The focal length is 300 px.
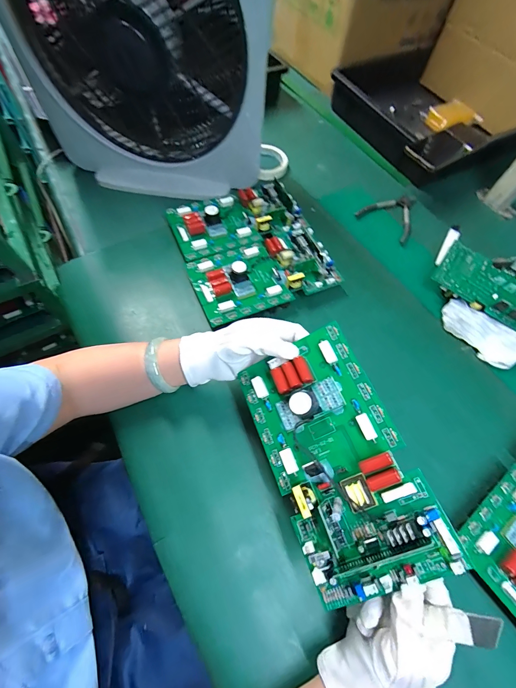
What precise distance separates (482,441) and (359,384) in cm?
26.0

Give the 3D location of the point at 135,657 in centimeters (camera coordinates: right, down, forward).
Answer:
(-14.3, 36.7, 35.5)

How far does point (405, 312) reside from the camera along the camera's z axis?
1.624 ft

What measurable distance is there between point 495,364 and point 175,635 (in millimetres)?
570

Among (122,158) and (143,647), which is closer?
(143,647)

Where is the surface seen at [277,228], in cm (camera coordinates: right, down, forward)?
(3.4, -20.2, 52.9)

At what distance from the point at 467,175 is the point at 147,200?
27.03 inches

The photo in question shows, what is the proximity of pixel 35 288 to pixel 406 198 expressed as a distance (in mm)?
712

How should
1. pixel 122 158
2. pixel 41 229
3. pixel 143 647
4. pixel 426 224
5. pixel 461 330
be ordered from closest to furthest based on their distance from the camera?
pixel 143 647 → pixel 461 330 → pixel 122 158 → pixel 426 224 → pixel 41 229

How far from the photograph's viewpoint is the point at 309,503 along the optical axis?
0.27 m

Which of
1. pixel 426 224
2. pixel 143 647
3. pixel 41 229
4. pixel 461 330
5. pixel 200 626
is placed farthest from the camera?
pixel 41 229

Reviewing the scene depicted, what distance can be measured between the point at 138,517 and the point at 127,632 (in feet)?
0.42

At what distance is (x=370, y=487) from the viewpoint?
256 millimetres

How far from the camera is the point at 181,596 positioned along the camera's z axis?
315 mm

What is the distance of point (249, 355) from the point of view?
32.9 cm

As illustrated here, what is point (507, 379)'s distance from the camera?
460 mm

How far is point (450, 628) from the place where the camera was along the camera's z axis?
229mm

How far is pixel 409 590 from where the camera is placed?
237 mm

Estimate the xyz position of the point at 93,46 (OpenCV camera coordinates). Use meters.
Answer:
(-0.222, -0.402, 0.410)

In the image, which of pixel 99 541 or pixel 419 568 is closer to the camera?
pixel 419 568

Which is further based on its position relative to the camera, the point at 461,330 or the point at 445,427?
the point at 461,330

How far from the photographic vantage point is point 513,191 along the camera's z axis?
59.5cm

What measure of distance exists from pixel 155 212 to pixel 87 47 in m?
0.22
